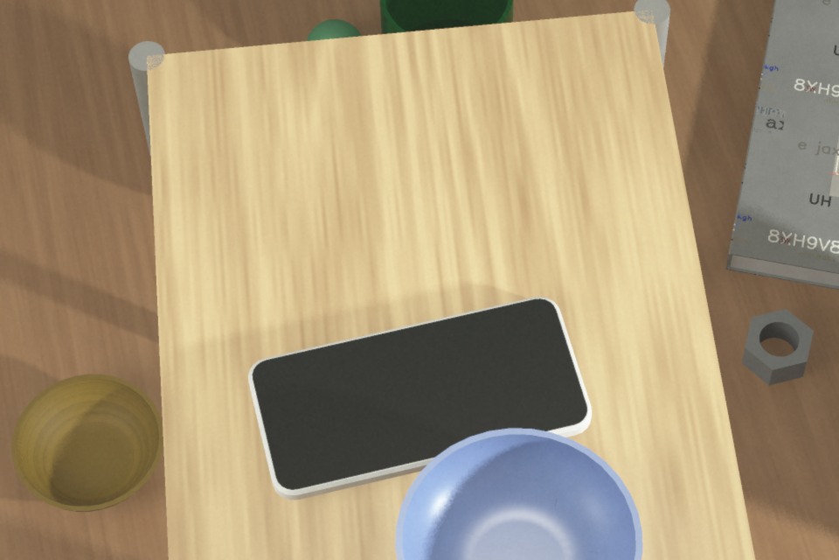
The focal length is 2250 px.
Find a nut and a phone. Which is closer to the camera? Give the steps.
Nut: pixel (786, 332), depth ≈ 139.4 cm
Phone: pixel (414, 395), depth ≈ 103.2 cm
Depths: 103.2 < 139.4
Answer: phone
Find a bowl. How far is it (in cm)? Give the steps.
Location: (87, 443)
Edges: (87, 374), (87, 511)
Size in pixels = 511 - 374 = 137 px
True size ≈ 8.6 cm
Depth = focal length * true size / size in pixels = 2250 * 8.6 / 137 = 141.2 cm
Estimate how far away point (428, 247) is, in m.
1.082
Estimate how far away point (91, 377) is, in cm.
136.9
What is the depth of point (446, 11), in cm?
152.4
